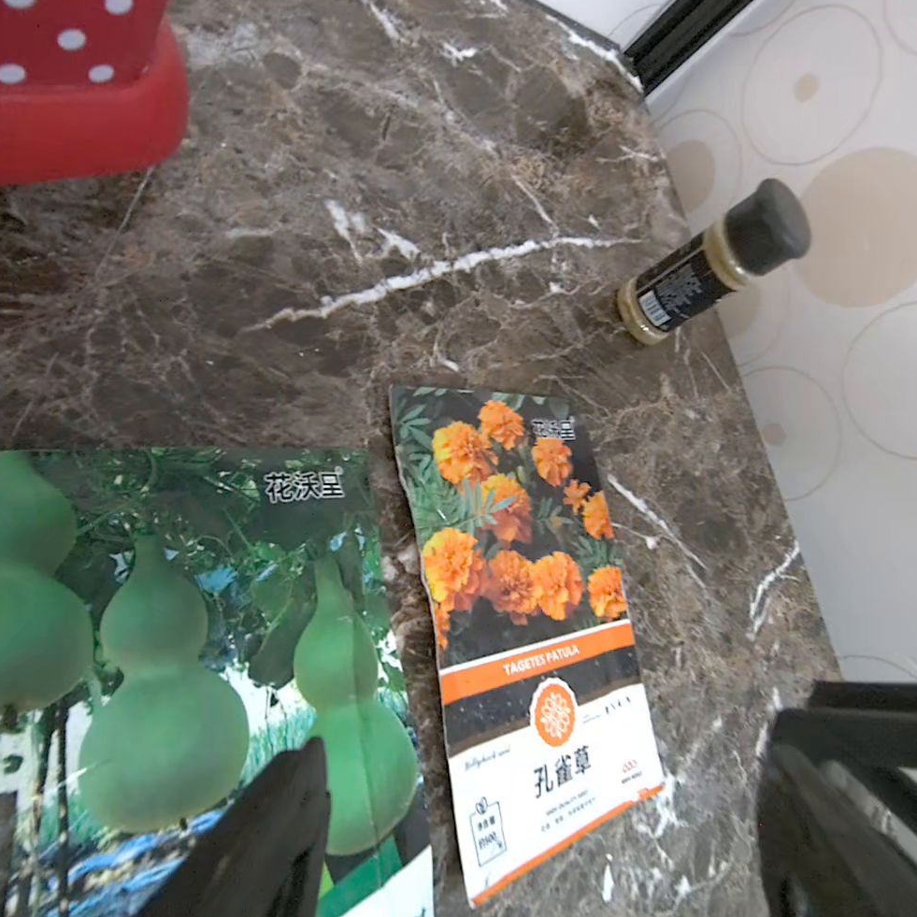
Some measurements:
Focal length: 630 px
Q: width of the dark-capped spice jar?
(A) 2 cm (B) 7 cm (C) 5 cm (D) 3 cm
A: D
Q: Give me the depth of the dark-capped spice jar.
(A) 70 cm (B) 33 cm
A: B
Q: The dark-capped spice jar — how long is it?
(A) 1 cm (B) 11 cm (C) 6 cm (D) 3 cm
A: B
Q: Checking: how far is the orange-flower packet near 522,608 from my camera right now?
(A) 52 cm (B) 26 cm
A: B
Q: How far is the gourd packet near 187,648 from where the picture was taken?
(A) 26 cm (B) 18 cm
A: B
